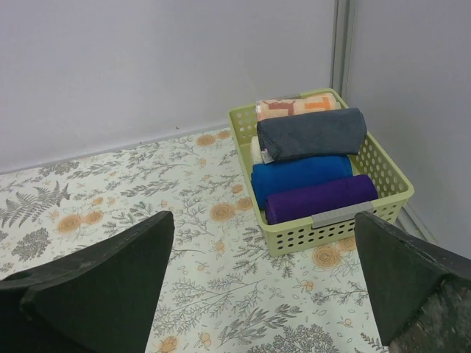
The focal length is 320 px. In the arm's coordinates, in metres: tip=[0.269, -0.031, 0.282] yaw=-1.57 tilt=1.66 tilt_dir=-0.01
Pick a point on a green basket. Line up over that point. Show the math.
Green basket: pixel (302, 234)
Spot straight below the gripper: below the image
Error right in the image ≈ 0.028 m
Error up in the image ≈ 0.158 m
Image right, in the arm's axes = (cos(yaw), sin(yaw)) = (cos(-1.57), sin(-1.57)) = (0.001, -1.000)
Image up, in the arm's axes = (-sin(yaw), cos(yaw)) = (1.000, 0.001)
Move = error right * image right + error up * image up = 0.028 * (0.001, -1.000) + 0.158 * (1.000, 0.001) = (0.158, -0.028) m
New position = tip + move = (0.269, -0.031) + (0.158, -0.028) = (0.427, -0.059) m
Length of the move = sqrt(0.158^2 + (-0.028)^2) = 0.160 m
Lined up already (within 0.02 m)? 0.160 >= 0.02, so no
